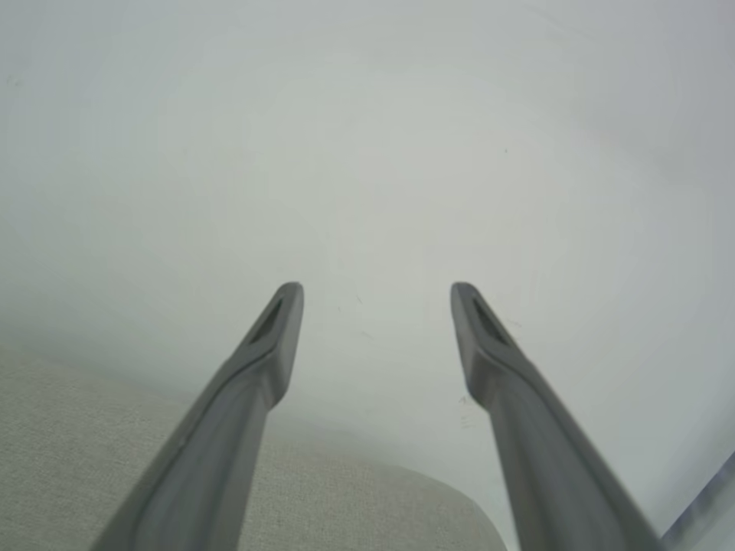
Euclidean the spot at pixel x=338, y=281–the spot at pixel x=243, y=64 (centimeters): 31
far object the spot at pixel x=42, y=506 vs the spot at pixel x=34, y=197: spot at pixel x=34, y=197
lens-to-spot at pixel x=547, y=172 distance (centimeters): 50
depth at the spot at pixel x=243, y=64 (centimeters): 46
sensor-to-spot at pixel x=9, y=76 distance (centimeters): 46
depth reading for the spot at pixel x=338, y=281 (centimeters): 55
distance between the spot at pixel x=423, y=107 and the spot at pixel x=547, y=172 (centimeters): 19
